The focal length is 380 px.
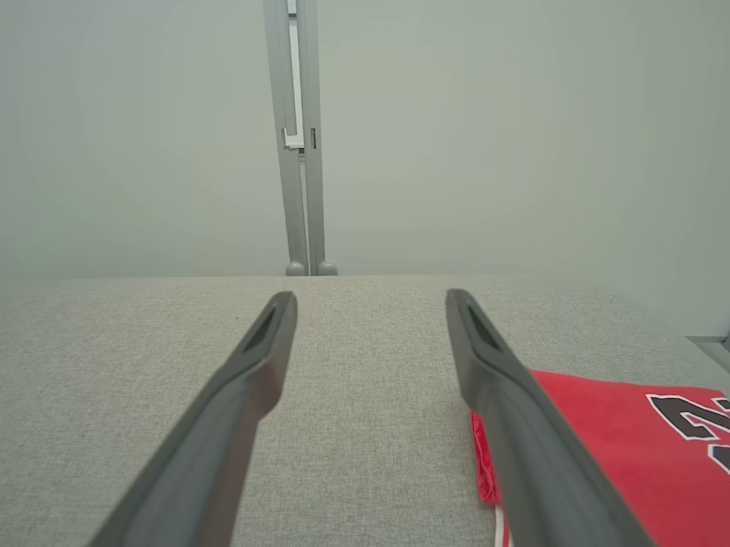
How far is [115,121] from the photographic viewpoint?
0.63 metres

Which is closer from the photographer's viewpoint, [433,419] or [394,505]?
[394,505]

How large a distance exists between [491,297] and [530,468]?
0.40 m

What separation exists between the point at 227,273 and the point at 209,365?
0.50 meters

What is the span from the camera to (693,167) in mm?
711

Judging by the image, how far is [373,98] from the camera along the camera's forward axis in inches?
25.08

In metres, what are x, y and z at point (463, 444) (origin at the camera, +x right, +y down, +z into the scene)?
(0.069, 0.119, 0.261)

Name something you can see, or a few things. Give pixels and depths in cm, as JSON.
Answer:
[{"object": "folded jersey", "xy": [639, 449], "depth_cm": 23.5}]

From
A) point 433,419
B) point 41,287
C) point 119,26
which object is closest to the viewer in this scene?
point 433,419

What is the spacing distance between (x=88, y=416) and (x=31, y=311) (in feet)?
0.69

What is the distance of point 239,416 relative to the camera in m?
0.07

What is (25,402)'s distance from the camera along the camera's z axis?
274 millimetres

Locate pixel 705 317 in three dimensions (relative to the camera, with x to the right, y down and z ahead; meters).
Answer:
(0.819, 0.105, 0.890)

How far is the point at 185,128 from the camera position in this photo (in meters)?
0.64

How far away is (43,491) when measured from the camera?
217 mm

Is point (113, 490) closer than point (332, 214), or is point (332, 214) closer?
point (113, 490)

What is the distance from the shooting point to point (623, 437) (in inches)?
9.60

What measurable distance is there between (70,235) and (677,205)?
4.014ft
